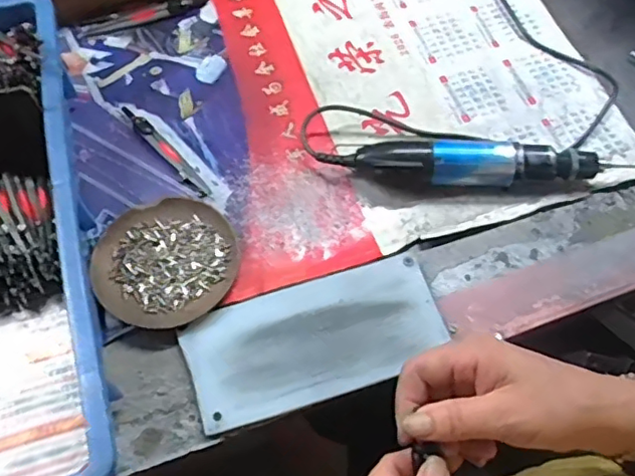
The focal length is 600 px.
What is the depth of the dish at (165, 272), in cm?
49.3
